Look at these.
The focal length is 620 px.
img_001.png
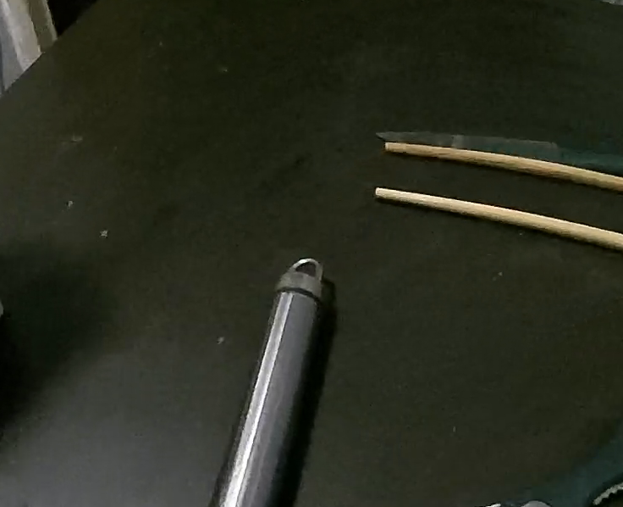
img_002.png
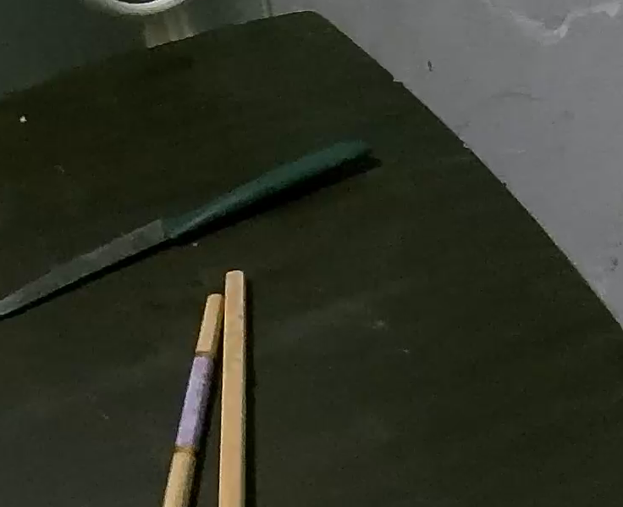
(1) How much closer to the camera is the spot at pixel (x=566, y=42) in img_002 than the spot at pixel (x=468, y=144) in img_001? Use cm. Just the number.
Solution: 10.1
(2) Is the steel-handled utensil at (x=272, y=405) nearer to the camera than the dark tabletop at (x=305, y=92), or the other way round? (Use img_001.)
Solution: steel-handled utensil
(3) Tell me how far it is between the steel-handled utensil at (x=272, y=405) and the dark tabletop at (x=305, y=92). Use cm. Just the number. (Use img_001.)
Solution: 21.0
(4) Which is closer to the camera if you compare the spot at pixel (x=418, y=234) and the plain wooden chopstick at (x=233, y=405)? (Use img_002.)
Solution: plain wooden chopstick at (x=233, y=405)
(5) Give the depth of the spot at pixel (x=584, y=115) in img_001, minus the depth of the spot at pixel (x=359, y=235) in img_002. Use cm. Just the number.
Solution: 7.0
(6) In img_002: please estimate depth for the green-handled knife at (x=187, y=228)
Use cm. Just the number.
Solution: 27.8
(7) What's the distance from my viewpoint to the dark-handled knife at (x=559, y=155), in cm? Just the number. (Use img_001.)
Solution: 30.2
